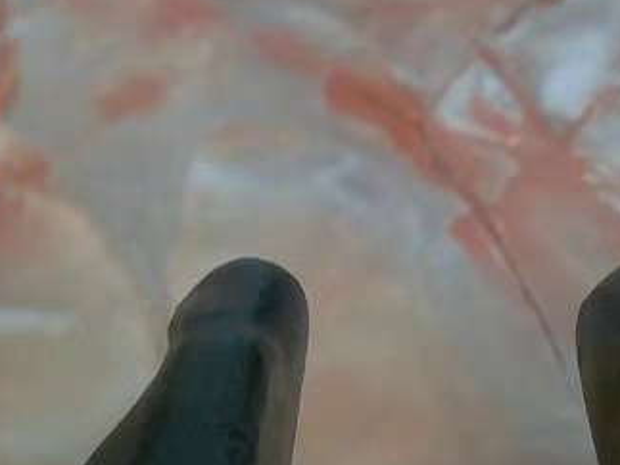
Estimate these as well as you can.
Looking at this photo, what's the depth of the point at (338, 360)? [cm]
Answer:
approximately 18.1 cm
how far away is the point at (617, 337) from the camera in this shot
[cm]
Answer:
approximately 8.9 cm
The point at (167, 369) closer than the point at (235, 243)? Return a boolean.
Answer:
true
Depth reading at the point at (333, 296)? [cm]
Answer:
approximately 19.5 cm
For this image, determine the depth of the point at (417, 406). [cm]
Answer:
approximately 17.3 cm
